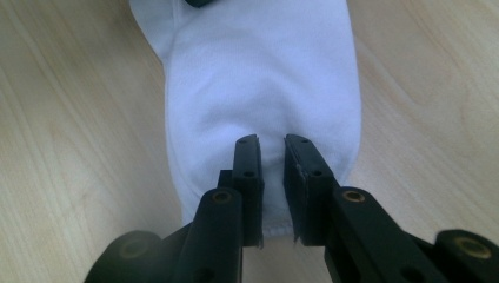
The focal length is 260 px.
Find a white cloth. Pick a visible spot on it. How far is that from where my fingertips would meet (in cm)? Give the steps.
Where the fingertips would meet: pixel (269, 156), depth: about 11.2 cm
White cloth: pixel (257, 56), depth: about 11.1 cm
Forward = object depth - fingertip depth = 11.1 - 11.2 = -0.1 cm
Right of the fingertips: about -0.5 cm
Down from the fingertips: about -4.3 cm
Straight-line distance = sqrt(forward^2 + right^2 + down^2) = sqrt((-0.1)^2 + (-0.5)^2 + (-4.3)^2) = 4.3 cm
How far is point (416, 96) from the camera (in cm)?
12.4
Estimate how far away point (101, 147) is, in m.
0.134
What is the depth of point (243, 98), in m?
0.106
